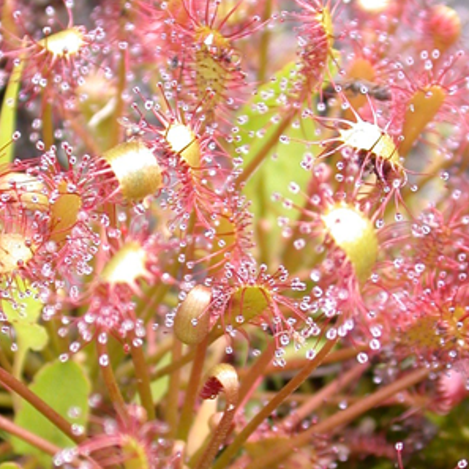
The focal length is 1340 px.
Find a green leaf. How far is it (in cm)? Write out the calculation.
Pixel: (280, 160)
Edge pixels: (273, 251), (285, 67)
Size in pixels = √((285 - 273)² + (251 - 67)²) = 184 px
Physical size ≈ 2.7 cm
Depth = focal length · physical size / size in pixels = 1340 · 2.7 / 184 = 19.7 cm
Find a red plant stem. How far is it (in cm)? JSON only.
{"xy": [318, 430], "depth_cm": 16.9}
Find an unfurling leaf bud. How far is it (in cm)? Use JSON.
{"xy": [352, 237], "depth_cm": 14.0}
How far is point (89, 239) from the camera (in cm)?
15.0
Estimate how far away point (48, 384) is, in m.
0.17
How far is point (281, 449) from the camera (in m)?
0.17
